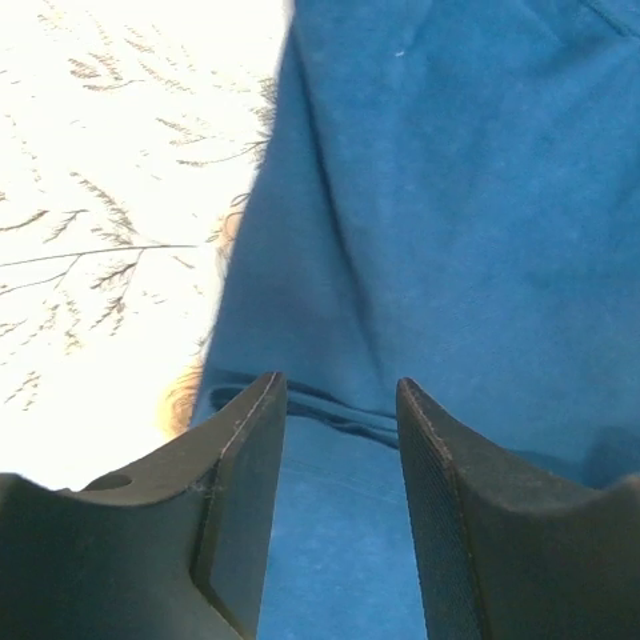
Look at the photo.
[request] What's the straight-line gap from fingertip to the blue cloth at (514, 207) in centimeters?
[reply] 10 cm
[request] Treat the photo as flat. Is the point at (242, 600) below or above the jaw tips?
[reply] below
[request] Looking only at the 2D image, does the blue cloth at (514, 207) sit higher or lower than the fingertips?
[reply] higher
